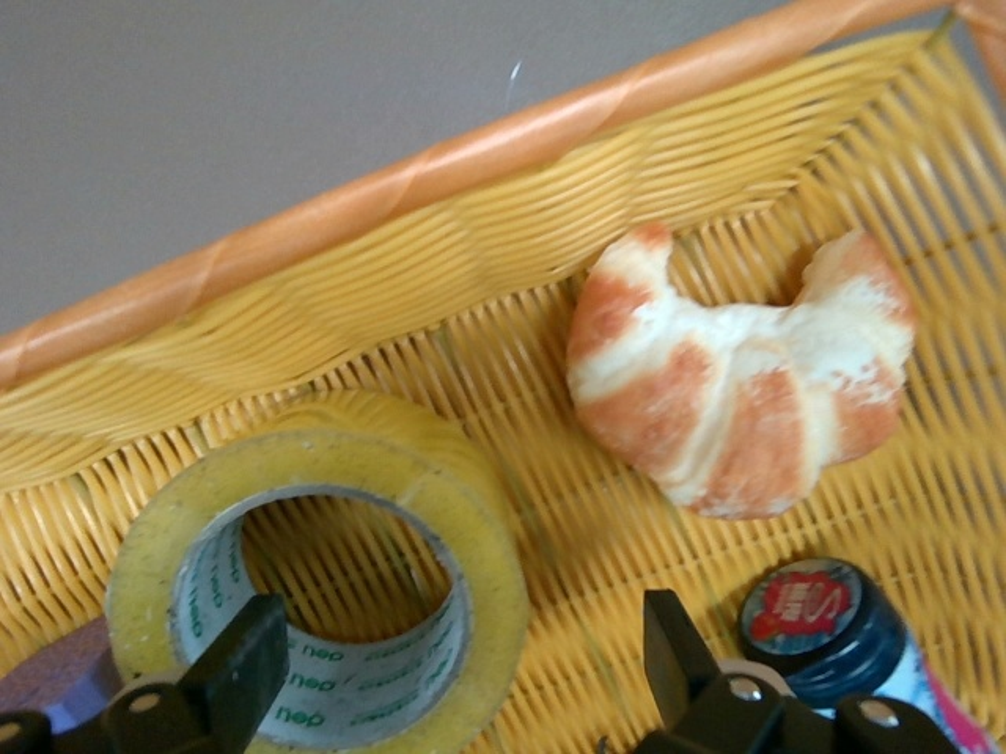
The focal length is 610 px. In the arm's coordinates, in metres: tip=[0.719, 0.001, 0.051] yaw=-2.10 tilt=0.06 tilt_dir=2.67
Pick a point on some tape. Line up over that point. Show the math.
Tape: at (420, 690)
Spot straight below the gripper: (467, 594)
Offset right in the image ≈ -0.016 m
Offset up in the image ≈ -0.037 m
Image right, in the arm's axes = (cos(yaw), sin(yaw)) = (cos(-2.10), sin(-2.10)) = (-0.505, -0.863)
Image up, in the arm's axes = (-sin(yaw), cos(yaw)) = (0.863, -0.505)
Move = offset right · image right + offset up · image up = -0.016 · (-0.505, -0.863) + (-0.037) · (0.863, -0.505) = (-0.024, 0.032) m
Target = tip + move = (0.719, 0.001) + (-0.024, 0.032) = (0.695, 0.033) m
Distance to move = √((-0.024)² + 0.032²) = 0.040 m
Already lined up (within 0.02 m)? 0.040 ≥ 0.02, so no
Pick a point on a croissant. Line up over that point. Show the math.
Croissant: at (728, 401)
Spot straight below the gripper: (467, 594)
Offset right in the image ≈ 0.070 m
Offset up in the image ≈ 0.053 m
Image right, in the arm's axes = (cos(yaw), sin(yaw)) = (cos(-2.10), sin(-2.10)) = (-0.505, -0.863)
Image up, in the arm's axes = (-sin(yaw), cos(yaw)) = (0.863, -0.505)
Move = offset right · image right + offset up · image up = 0.070 · (-0.505, -0.863) + 0.053 · (0.863, -0.505) = (0.010, -0.087) m
Target = tip + move = (0.719, 0.001) + (0.010, -0.087) = (0.729, -0.086) m
Distance to move = √(0.010² + (-0.087)²) = 0.088 m
Already lined up (within 0.02 m)? 0.088 ≥ 0.02, so no
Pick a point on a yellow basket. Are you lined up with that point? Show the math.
Yellow basket: at (425, 281)
Spot straight below the gripper: (467, 594)
Offset right in the image ≈ -0.010 m
Offset up in the image ≈ 0.084 m
Image right, in the arm's axes = (cos(yaw), sin(yaw)) = (cos(-2.10), sin(-2.10)) = (-0.505, -0.863)
Image up, in the arm's axes = (-sin(yaw), cos(yaw)) = (0.863, -0.505)
Move = offset right · image right + offset up · image up = -0.010 · (-0.505, -0.863) + 0.084 · (0.863, -0.505) = (0.078, -0.034) m
Target = tip + move = (0.719, 0.001) + (0.078, -0.034) = (0.797, -0.033) m
Distance to move = √(0.078² + (-0.034)²) = 0.085 m
Lined up (within 0.02 m)? 0.085 ≥ 0.02, so no
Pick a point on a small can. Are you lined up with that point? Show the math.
Small can: at (819, 621)
Spot straight below the gripper: (467, 594)
Offset right in the image ≈ 0.109 m
Offset up in the image ≈ -0.021 m
Image right, in the arm's axes = (cos(yaw), sin(yaw)) = (cos(-2.10), sin(-2.10)) = (-0.505, -0.863)
Image up, in the arm's axes = (-sin(yaw), cos(yaw)) = (0.863, -0.505)
Move = offset right · image right + offset up · image up = 0.109 · (-0.505, -0.863) + (-0.021) · (0.863, -0.505) = (-0.073, -0.083) m
Target = tip + move = (0.719, 0.001) + (-0.073, -0.083) = (0.646, -0.082) m
Distance to move = √((-0.073)² + (-0.083)²) = 0.111 m
Lined up (within 0.02 m)? 0.111 ≥ 0.02, so no
